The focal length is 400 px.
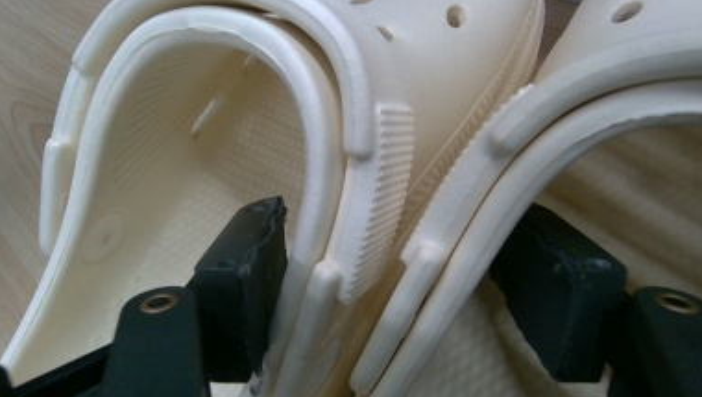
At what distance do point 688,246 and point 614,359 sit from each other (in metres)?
0.094

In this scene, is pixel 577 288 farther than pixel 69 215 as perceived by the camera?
No

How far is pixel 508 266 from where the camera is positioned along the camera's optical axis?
8.8cm

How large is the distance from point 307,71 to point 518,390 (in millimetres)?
114

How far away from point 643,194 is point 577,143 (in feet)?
0.338

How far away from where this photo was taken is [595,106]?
0.060m

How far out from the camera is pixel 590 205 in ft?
0.465

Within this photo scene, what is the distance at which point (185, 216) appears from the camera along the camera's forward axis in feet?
0.553

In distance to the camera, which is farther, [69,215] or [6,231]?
[6,231]

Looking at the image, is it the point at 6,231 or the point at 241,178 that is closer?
the point at 241,178

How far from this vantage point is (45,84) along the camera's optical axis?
9.51 inches

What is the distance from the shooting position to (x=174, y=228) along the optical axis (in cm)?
16.7

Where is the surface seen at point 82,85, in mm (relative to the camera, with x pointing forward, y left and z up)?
(107, 71, 30)

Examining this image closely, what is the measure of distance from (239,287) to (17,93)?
10.29 inches

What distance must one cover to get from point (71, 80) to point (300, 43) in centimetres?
7.3

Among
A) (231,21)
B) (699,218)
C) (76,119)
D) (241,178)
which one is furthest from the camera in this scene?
(241,178)

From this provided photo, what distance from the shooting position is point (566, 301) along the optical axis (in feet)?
0.216

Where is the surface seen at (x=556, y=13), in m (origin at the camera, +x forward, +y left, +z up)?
(0.180, -0.093, 0.083)

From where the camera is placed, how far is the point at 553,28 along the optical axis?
0.178 metres

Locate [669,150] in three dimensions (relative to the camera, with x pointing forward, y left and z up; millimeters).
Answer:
(143, -116, 17)

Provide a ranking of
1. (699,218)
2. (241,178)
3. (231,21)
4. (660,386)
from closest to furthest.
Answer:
(660,386), (231,21), (699,218), (241,178)

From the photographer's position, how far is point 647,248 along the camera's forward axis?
5.18 inches

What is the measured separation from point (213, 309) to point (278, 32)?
5.2 cm
